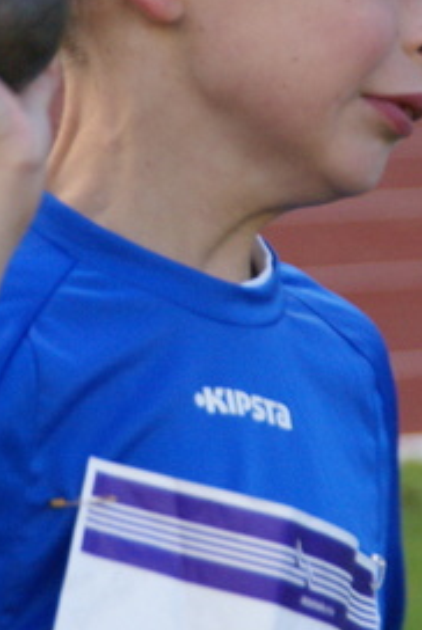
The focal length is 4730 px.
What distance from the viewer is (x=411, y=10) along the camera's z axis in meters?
3.65

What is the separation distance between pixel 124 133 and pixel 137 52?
0.23ft

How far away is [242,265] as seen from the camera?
12.8 ft

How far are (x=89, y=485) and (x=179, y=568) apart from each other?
0.12 meters

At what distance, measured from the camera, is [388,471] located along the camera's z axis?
4.09 meters

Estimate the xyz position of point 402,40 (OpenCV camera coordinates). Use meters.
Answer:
(0.15, -0.21, 3.65)

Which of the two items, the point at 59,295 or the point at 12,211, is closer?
the point at 12,211

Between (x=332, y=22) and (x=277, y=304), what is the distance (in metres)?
0.39

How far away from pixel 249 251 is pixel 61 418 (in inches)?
17.1

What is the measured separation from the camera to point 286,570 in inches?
144

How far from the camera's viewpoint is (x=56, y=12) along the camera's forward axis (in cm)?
310

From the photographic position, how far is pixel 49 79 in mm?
3218

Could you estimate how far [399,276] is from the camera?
53.4 ft

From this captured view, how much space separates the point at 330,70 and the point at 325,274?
12.6 metres

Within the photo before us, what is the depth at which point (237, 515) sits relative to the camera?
364 centimetres

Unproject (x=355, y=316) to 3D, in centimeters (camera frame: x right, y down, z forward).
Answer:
(13, 0, 424)

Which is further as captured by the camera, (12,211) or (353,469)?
(353,469)

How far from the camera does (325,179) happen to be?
3.71m

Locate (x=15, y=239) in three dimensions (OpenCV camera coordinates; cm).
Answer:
(-12, -5, 302)

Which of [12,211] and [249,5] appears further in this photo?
[249,5]

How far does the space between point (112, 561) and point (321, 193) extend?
40cm
